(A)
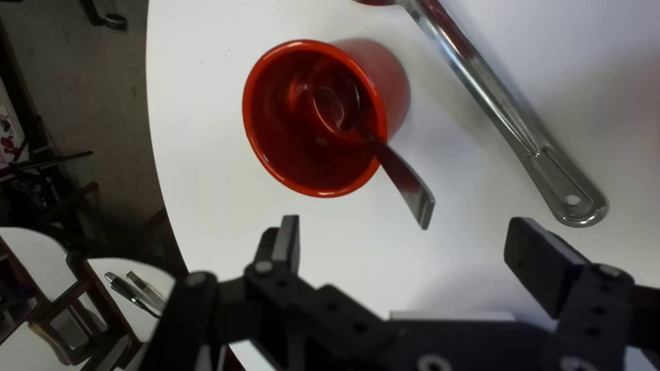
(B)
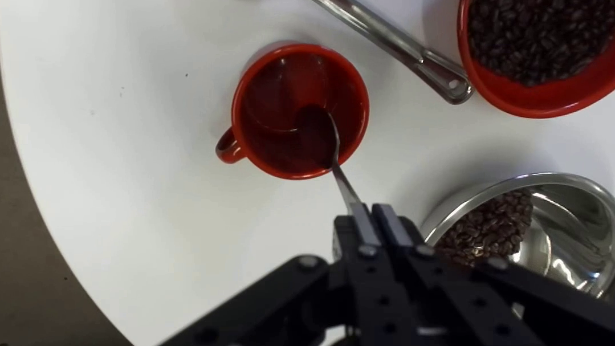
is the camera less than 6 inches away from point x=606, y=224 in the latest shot no
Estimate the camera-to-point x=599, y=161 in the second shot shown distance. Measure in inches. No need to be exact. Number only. 17
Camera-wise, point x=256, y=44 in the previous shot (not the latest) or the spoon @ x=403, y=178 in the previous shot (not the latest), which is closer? spoon @ x=403, y=178 in the previous shot (not the latest)
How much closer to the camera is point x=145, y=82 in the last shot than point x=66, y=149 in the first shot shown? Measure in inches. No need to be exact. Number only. 53
